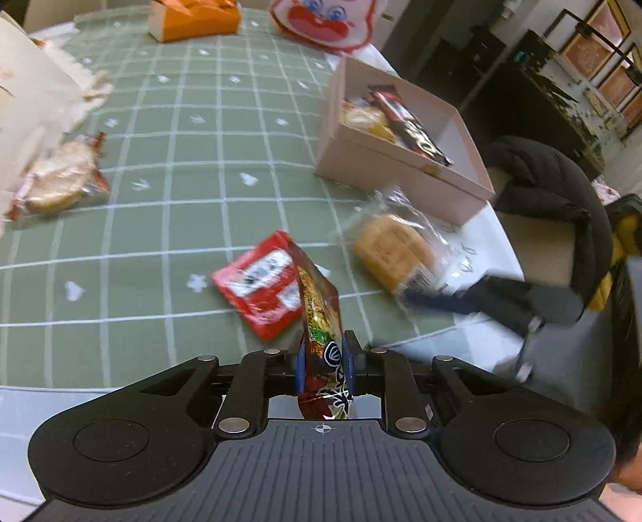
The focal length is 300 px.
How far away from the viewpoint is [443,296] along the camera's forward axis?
0.215m

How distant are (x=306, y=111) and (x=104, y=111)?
0.257 m

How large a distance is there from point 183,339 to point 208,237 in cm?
8.3

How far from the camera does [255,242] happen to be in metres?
0.239

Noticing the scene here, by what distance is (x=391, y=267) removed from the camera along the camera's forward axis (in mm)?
245

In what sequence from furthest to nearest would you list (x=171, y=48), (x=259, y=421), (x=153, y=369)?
(x=171, y=48)
(x=153, y=369)
(x=259, y=421)

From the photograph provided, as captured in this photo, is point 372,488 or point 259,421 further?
point 259,421

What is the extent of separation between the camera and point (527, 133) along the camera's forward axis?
150.2 cm

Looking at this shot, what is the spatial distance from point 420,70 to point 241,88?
7.496 feet

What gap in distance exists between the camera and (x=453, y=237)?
0.335m

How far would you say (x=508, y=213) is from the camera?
590 millimetres

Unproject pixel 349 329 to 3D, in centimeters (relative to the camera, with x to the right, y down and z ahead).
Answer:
(2.2, 5.0, 23.4)

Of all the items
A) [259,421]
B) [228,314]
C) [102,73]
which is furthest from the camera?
[102,73]

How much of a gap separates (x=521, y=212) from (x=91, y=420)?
0.743 metres

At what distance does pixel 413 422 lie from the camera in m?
0.061

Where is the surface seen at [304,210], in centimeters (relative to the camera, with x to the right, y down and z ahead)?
(-1.6, -5.1, 27.2)

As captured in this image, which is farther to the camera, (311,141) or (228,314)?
(311,141)

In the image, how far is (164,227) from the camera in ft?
0.705

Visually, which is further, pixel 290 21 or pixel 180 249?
pixel 290 21

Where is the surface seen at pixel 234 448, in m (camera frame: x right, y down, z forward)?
(-0.018, 0.038, 0.052)

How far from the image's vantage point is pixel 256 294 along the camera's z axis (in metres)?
0.215

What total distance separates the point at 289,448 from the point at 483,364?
11.05 inches

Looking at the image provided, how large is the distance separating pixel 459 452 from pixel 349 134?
0.261m
